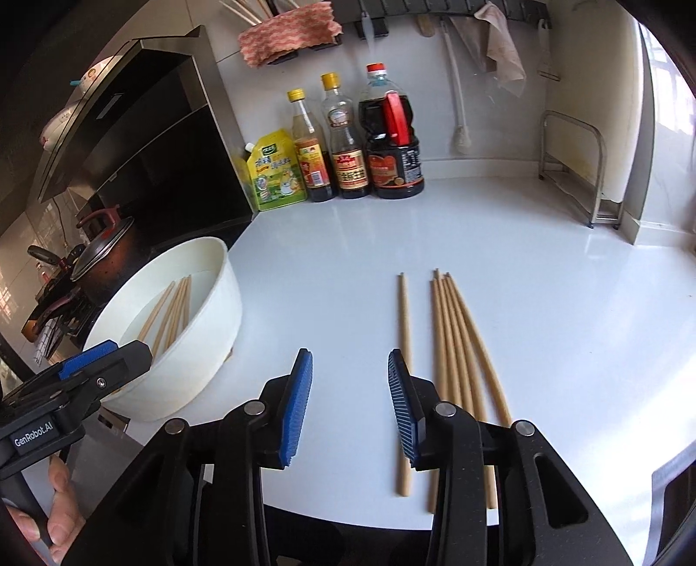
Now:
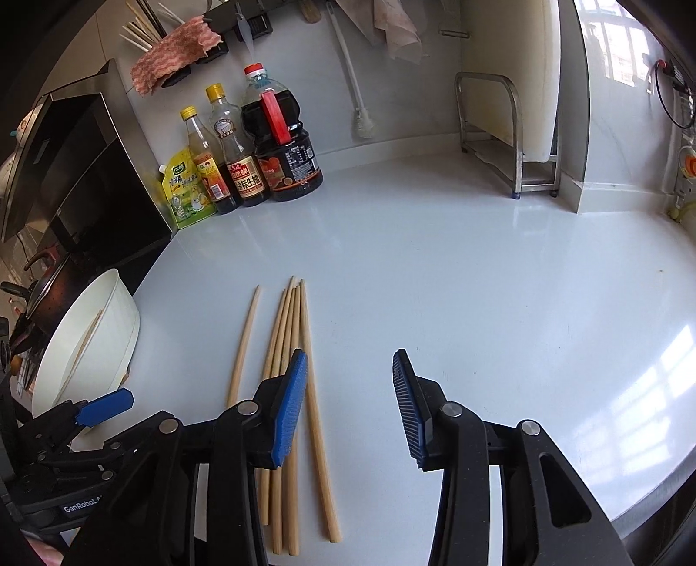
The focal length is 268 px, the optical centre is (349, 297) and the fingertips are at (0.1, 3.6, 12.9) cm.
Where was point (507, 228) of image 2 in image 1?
[578, 252]
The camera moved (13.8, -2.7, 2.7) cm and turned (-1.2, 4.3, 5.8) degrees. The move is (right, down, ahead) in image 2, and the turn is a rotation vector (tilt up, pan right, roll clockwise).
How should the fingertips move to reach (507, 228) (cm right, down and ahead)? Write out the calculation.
Same point in image 1: (578, 252)
Lens distortion: too large to triangulate
Depth by eye: about 26.1 cm
Right of the camera: about 18.1 cm
Down from the camera: about -7.9 cm
From the fingertips = (right, down, depth) - fingertips = (18.1, -7.9, 26.1) - (0.1, 3.6, 12.9) = (18.0, -11.5, 13.2) cm
Between the fingers? no
